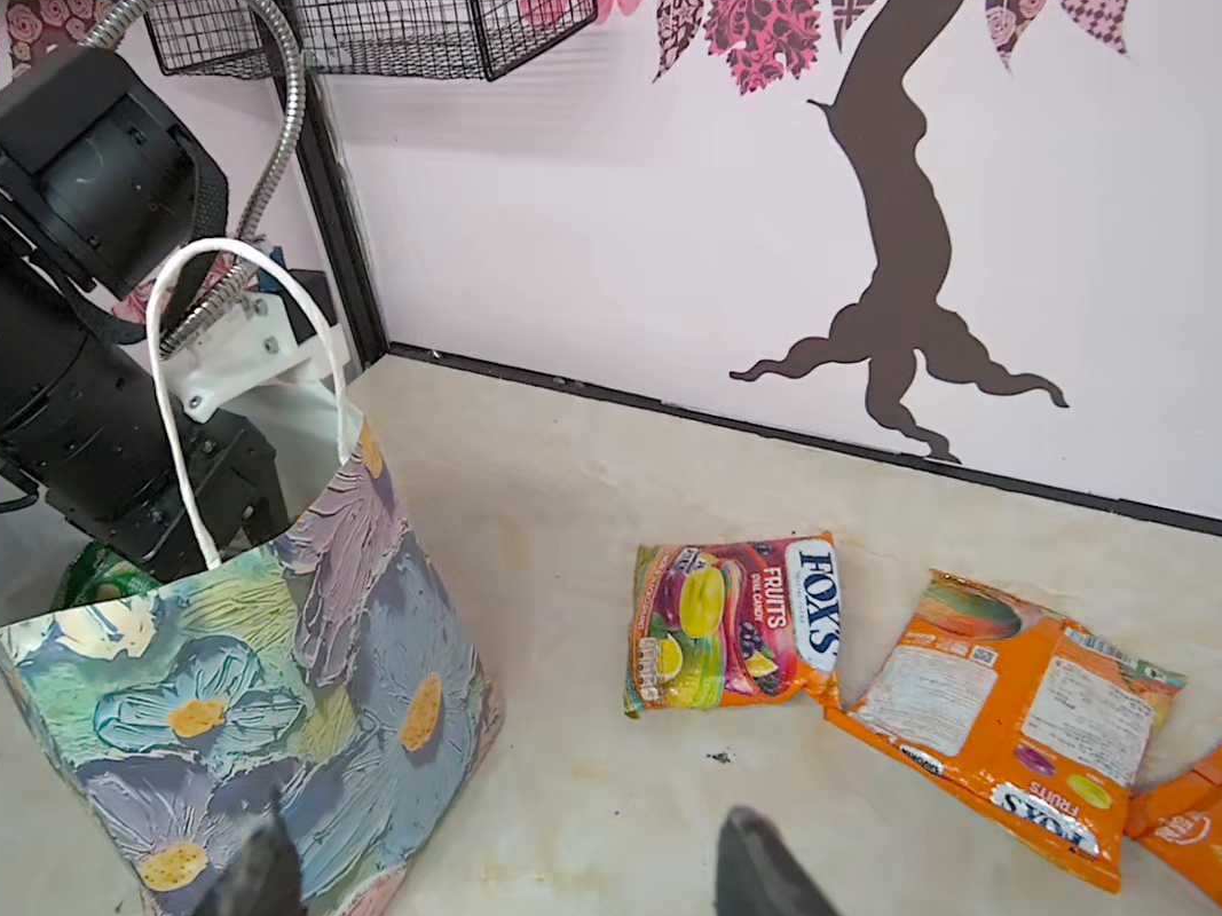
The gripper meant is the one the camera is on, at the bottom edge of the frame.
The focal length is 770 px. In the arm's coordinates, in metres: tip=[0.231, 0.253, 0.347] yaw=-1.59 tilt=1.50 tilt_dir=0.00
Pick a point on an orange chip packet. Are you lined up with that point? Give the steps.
Orange chip packet: pixel (1004, 701)
Spot straight below the gripper: below the picture
Error right in the picture ~ 0.222 m
Error up in the picture ~ 0.224 m
Picture right, in the arm's axes = (cos(yaw), sin(yaw)) = (cos(-1.59), sin(-1.59)) = (-0.019, -1.000)
Picture up, in the arm's axes = (-sin(yaw), cos(yaw)) = (1.000, -0.019)
Move = error right * picture right + error up * picture up = 0.222 * (-0.019, -1.000) + 0.224 * (1.000, -0.019) = (0.220, -0.226) m
Target = tip + move = (0.231, 0.253) + (0.220, -0.226) = (0.451, 0.027) m
Length of the move = sqrt(0.220**2 + (-0.226)**2) = 0.315 m
Lined up (within 0.02 m)? 0.315 >= 0.02, so no
